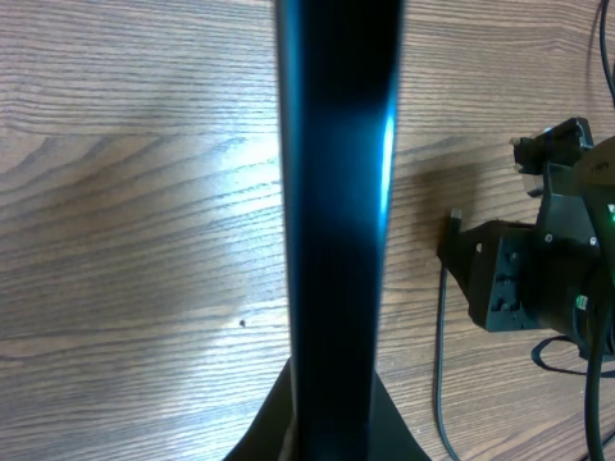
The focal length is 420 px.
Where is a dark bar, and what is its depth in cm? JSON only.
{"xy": [338, 33], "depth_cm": 4.1}
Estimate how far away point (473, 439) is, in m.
0.383
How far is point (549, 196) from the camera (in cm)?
25.1
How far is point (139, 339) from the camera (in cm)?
27.8
